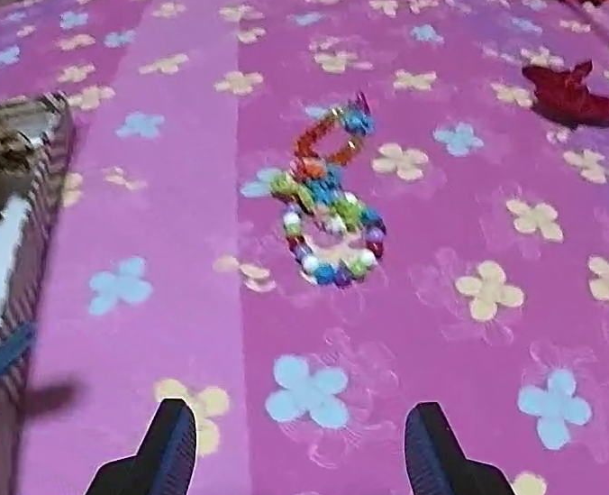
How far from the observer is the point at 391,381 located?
24.3cm

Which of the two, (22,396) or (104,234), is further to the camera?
(104,234)

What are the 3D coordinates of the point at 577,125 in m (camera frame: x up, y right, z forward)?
(0.104, 0.228, 0.417)

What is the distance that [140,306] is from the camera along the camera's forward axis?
0.28 metres

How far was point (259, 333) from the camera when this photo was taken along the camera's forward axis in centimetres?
26.4

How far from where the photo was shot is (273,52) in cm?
49.7

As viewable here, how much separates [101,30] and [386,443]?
54.1 centimetres

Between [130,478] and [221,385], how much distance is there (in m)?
0.16

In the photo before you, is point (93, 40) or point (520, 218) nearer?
point (520, 218)

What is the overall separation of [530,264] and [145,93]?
0.33m

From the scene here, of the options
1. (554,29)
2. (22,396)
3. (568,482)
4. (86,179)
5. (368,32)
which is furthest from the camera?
(554,29)

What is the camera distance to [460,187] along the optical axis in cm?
34.8

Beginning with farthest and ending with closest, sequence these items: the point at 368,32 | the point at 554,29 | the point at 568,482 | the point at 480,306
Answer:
the point at 554,29
the point at 368,32
the point at 480,306
the point at 568,482

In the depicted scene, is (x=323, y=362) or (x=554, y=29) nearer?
(x=323, y=362)

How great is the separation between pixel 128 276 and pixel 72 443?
101 mm

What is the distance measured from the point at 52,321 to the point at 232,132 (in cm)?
19.1

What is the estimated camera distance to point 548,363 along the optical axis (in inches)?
9.80

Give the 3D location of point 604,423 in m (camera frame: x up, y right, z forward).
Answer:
(-0.080, 0.142, 0.223)

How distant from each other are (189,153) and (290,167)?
72mm

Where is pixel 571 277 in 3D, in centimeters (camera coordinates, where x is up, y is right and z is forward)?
(-1.5, 15.3, 29.2)

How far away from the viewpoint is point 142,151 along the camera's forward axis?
37.7 cm

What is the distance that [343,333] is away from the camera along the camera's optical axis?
26.4 cm

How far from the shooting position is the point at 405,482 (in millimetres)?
207
